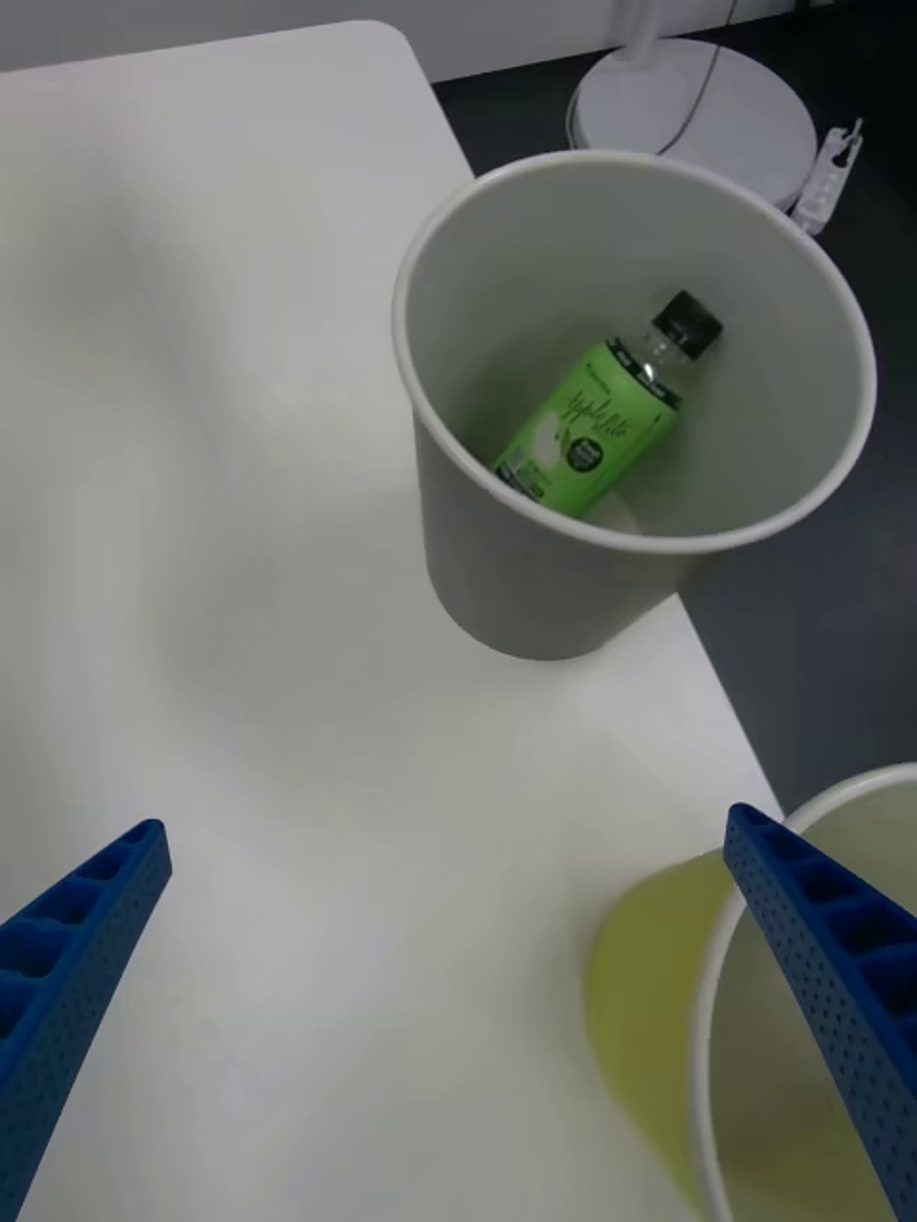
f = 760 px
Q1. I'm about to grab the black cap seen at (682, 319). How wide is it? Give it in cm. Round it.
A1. 3

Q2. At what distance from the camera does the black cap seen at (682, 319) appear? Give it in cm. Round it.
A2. 39

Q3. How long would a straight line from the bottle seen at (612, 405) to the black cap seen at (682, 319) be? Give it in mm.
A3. 60

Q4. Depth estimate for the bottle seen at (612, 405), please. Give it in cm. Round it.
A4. 39

